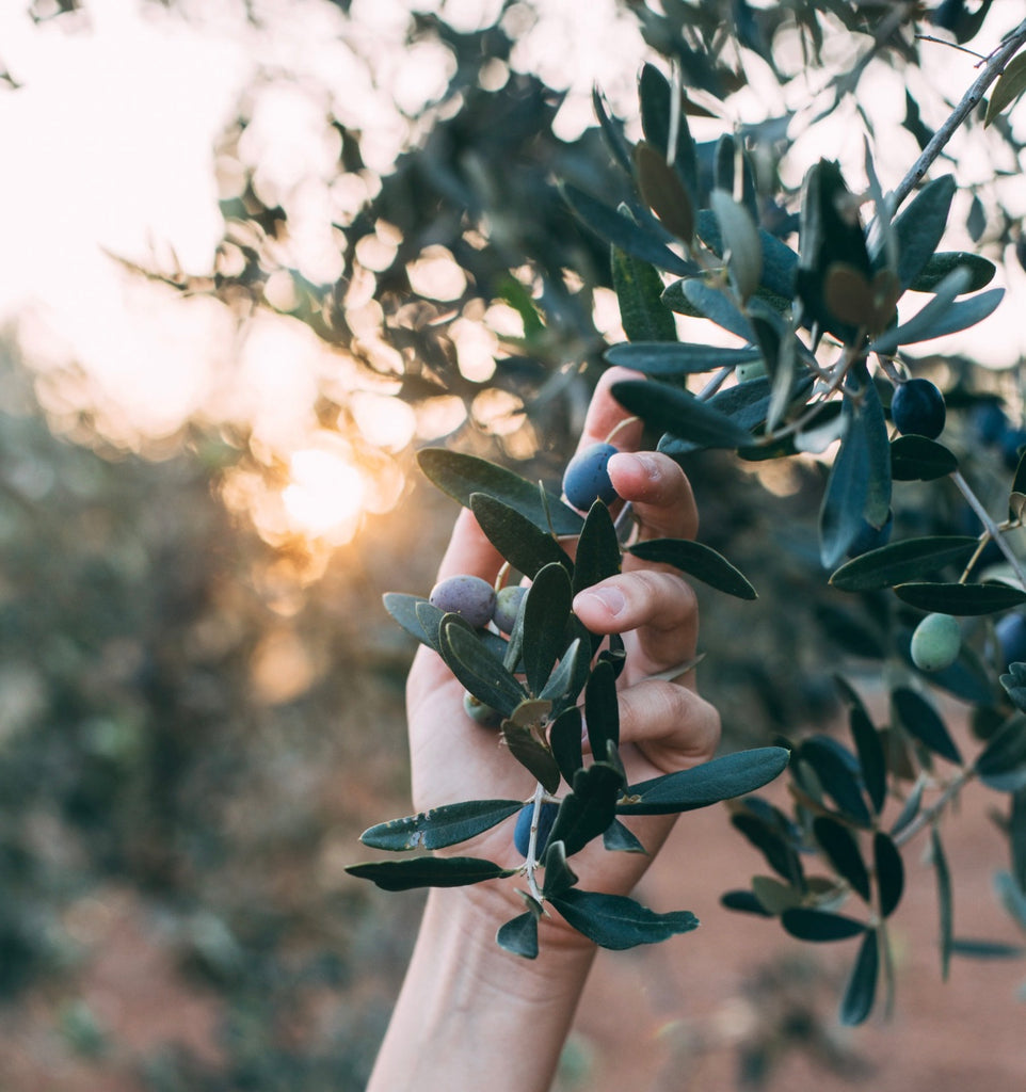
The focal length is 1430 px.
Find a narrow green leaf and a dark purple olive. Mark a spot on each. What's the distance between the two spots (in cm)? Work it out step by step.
Narrow green leaf: at (706, 782), depth ≈ 41.2 cm
Dark purple olive: at (589, 478), depth ≈ 44.5 cm
Difference across the image ≈ 9.5 cm
Depth difference = 44.5 - 41.2 = 3.3 cm
Total distance = sqrt(difference across the image^2 + depth difference^2) = sqrt(9.5^2 + 3.3^2) = 10.1 cm
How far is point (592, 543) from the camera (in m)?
0.407
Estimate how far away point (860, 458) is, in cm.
37.2
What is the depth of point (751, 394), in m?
0.404
